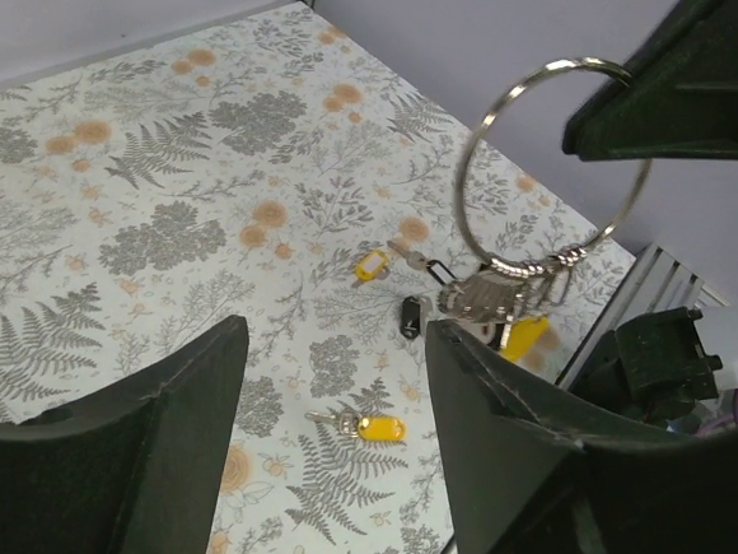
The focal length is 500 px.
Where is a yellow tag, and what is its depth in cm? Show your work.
Pixel: (382, 427)
Opposite edges: (358, 429), (405, 429)
Apparent size = 405 - 358 = 47 px
True size ≈ 4.6 cm
Depth = focal length × true size / apparent size = 500 × 4.6 / 47 = 48.9 cm
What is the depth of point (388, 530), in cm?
42.5
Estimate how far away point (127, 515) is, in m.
0.070
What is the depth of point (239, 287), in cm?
52.3
